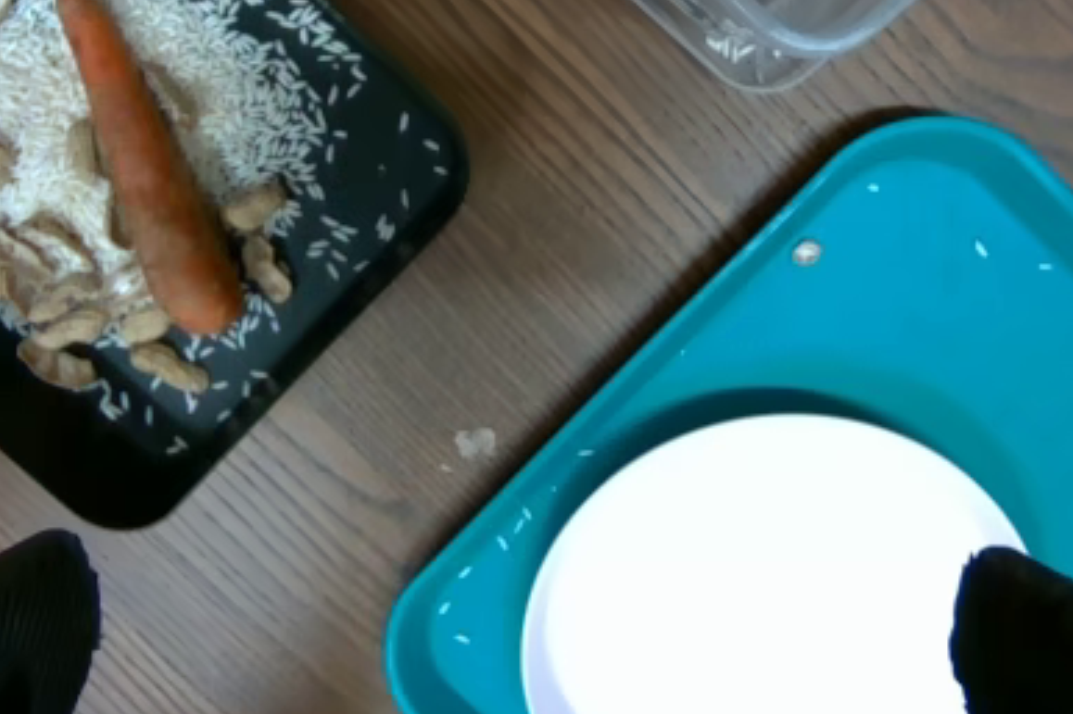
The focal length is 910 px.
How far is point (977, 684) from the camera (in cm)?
9.2
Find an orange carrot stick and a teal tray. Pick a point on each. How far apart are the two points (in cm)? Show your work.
Orange carrot stick: at (170, 223), depth ~ 29.9 cm
Teal tray: at (979, 329), depth ~ 31.8 cm
Difference in the image plane ~ 28.1 cm
Depth difference = 31.8 - 29.9 = 1.9 cm
Straight-line distance = sqrt(difference in the image plane**2 + depth difference**2) = sqrt(28.1**2 + 1.9**2) = 28.2 cm
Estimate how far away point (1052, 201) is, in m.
0.299
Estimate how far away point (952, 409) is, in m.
0.324
